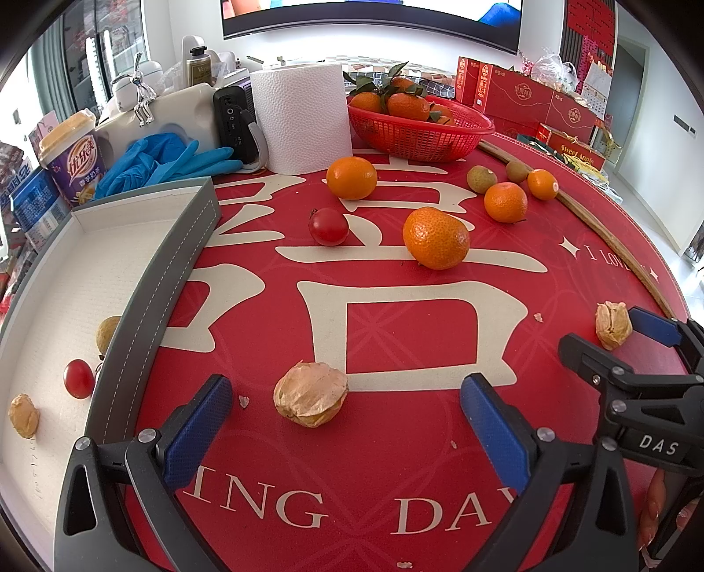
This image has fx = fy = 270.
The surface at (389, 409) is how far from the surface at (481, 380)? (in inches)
1.6 inches
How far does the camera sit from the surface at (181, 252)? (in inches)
5.5 inches
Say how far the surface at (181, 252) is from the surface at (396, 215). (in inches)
5.7 inches
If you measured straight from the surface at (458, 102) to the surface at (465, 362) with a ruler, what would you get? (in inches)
62.2 inches
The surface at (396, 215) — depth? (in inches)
7.2 inches
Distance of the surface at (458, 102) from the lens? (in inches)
42.9 inches
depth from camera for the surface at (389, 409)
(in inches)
4.2 inches
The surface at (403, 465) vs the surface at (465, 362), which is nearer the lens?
the surface at (403, 465)
